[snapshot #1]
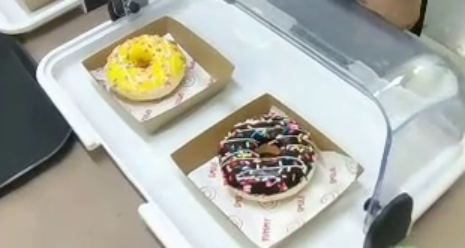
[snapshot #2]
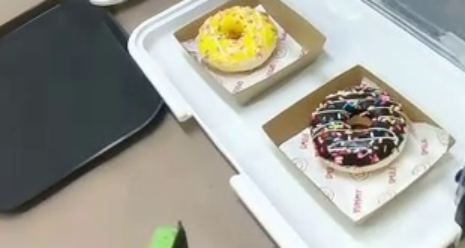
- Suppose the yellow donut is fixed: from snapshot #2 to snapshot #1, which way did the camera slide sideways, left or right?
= right
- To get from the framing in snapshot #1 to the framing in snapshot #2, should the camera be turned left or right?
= left
